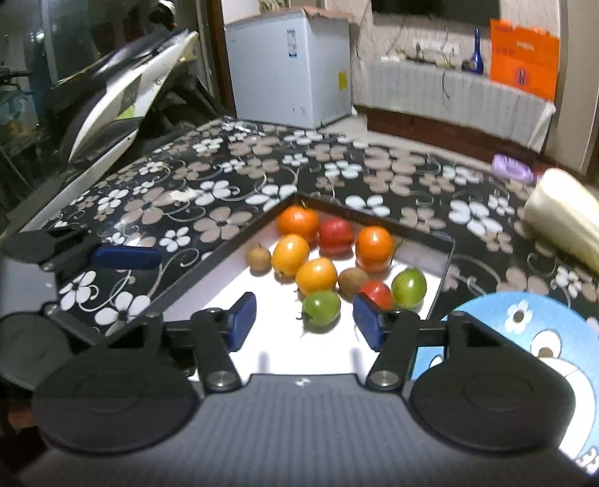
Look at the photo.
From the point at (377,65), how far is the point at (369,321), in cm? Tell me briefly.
The estimated distance from the point at (369,321) to the point at (377,65) is 180.4 centimeters.
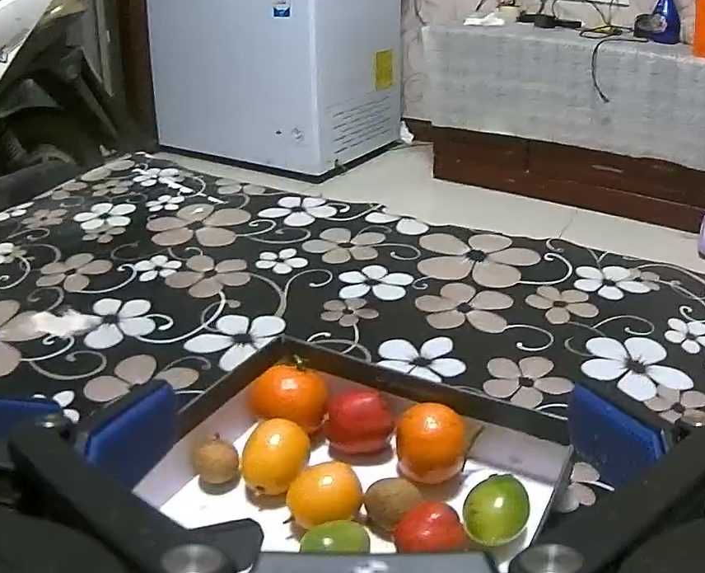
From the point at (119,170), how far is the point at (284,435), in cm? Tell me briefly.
The estimated distance from the point at (284,435) to the point at (119,170) is 57.4 centimeters.
